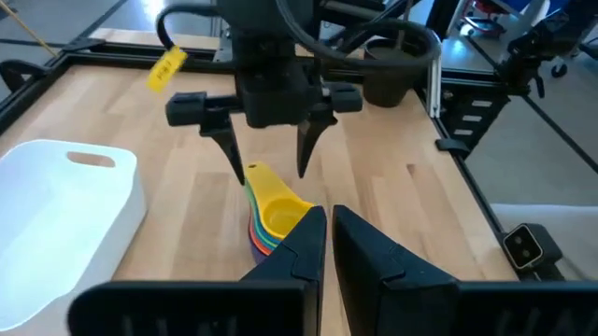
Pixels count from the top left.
Q1. Depth reading at pixel (482,149)? (Unit: cm) No need to be exact.
A1. 187 centimeters

Q2. Depth reading at pixel (191,241)? (Unit: cm) No need to be exact.
A2. 37 centimeters

Q3. Depth reading at pixel (108,24)? (Unit: cm) No need to be exact.
A3. 263 centimeters

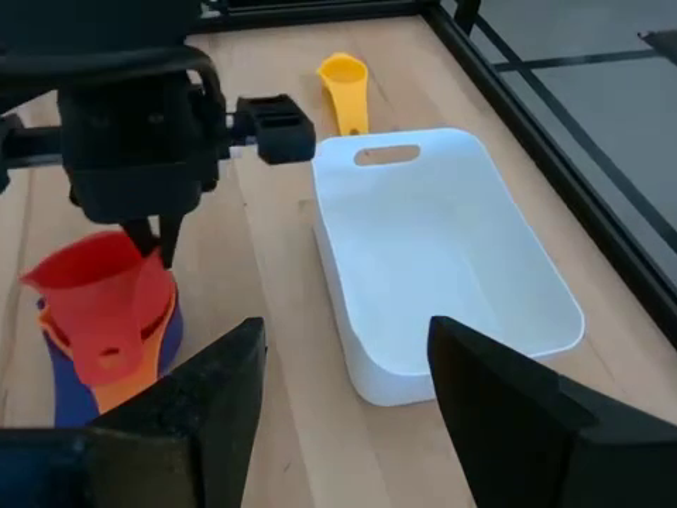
Q4. Depth reading at pixel (51,345)? (Unit: cm) No need to be exact.
A4. 26 centimeters

Q5. Depth reading at pixel (673,196)? (Unit: cm) No need to be exact.
A5. 170 centimeters

Q6. Depth reading at pixel (367,316)? (Unit: cm) No need to be exact.
A6. 35 centimeters

